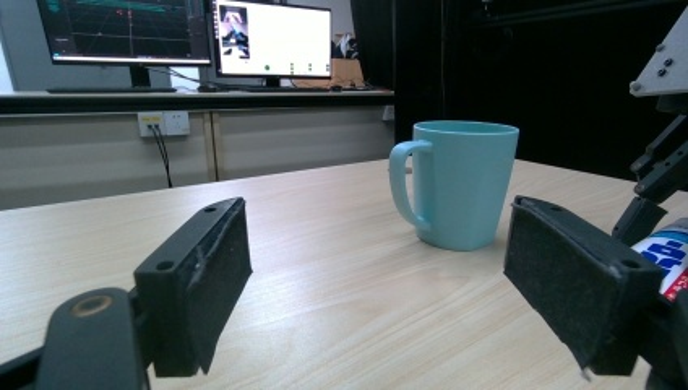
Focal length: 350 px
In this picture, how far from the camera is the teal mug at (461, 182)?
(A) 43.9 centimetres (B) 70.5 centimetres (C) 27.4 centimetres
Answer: C
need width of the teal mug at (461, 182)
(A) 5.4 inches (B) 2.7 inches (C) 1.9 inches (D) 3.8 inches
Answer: D
